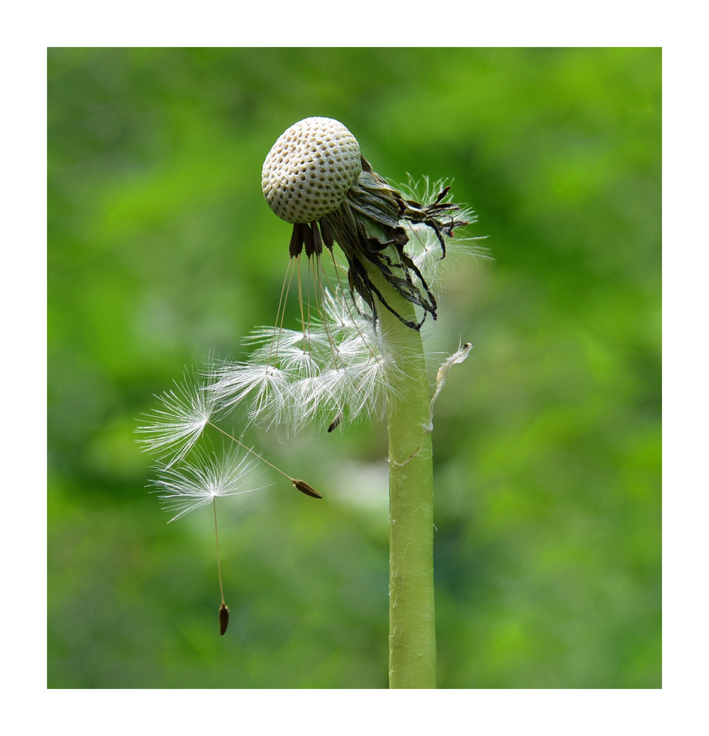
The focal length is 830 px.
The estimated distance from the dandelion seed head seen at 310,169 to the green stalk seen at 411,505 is 3cm.
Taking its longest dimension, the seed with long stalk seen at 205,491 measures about 2cm.
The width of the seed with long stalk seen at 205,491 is 1cm.
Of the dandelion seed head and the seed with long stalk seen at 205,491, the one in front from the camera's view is the dandelion seed head.
